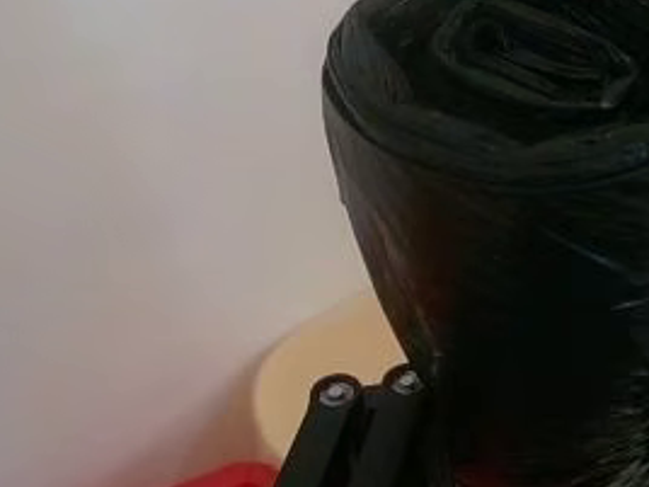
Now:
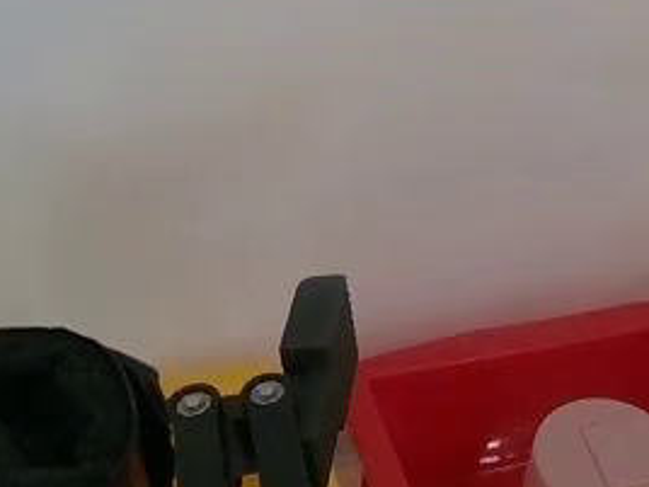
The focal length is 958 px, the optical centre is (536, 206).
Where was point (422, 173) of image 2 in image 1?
out of view
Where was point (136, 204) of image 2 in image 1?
out of view
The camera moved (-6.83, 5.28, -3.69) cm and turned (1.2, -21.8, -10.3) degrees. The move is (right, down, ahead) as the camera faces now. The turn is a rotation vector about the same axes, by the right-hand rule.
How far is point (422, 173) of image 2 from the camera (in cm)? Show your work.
In image 1: out of view, so can't triangulate
Estimated depth ≈ 34.5 cm
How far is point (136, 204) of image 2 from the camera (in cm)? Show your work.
In image 1: out of view, so can't triangulate
Estimated depth ≈ 29.8 cm
